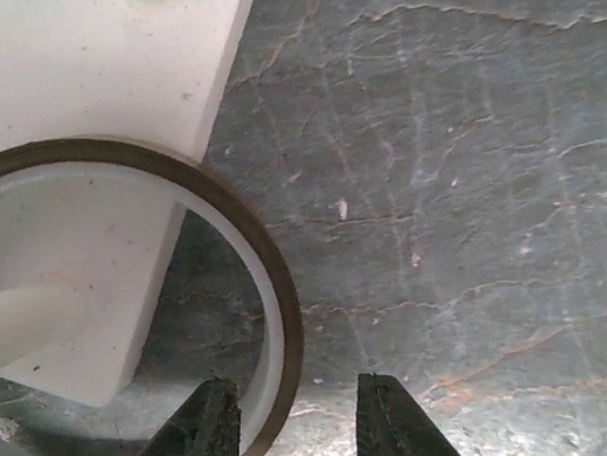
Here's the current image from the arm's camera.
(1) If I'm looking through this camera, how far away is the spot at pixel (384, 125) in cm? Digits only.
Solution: 14.1
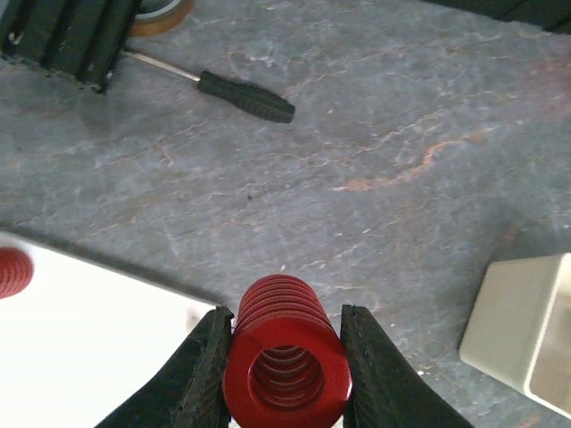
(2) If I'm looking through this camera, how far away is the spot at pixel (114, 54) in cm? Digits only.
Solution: 22.6
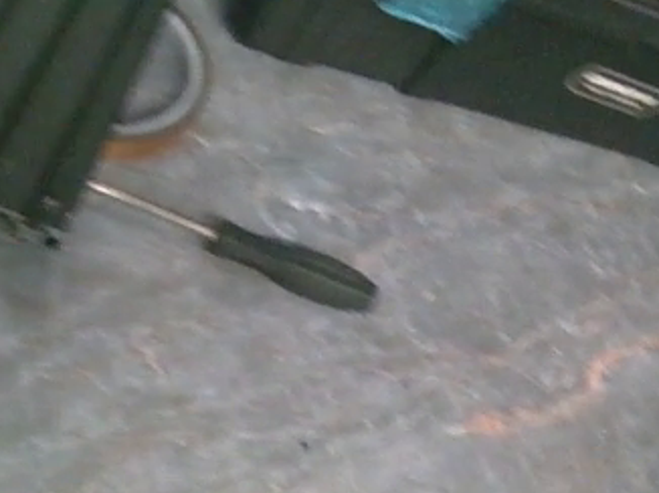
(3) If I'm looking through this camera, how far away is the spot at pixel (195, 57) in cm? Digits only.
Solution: 37.6
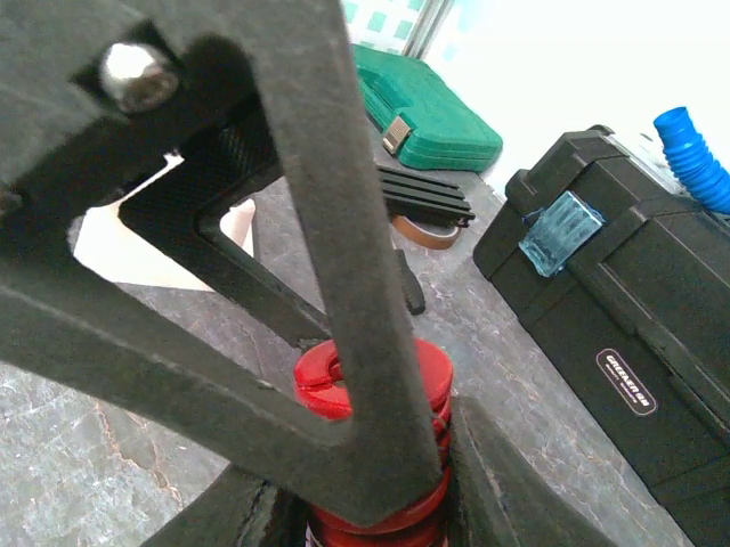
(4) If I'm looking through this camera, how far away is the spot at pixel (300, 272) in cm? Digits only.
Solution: 38.4
